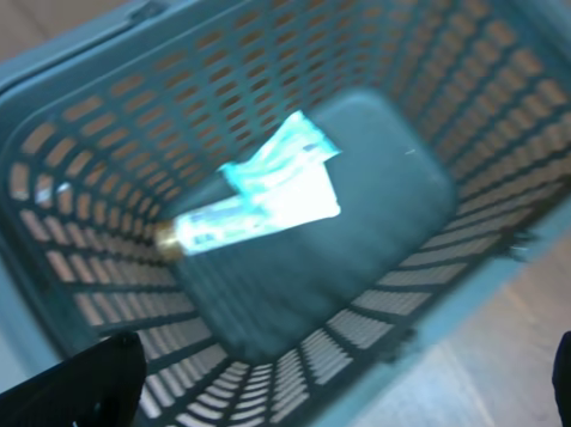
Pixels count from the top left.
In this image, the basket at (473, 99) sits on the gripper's right.
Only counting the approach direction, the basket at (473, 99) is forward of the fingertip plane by 35.2 cm.
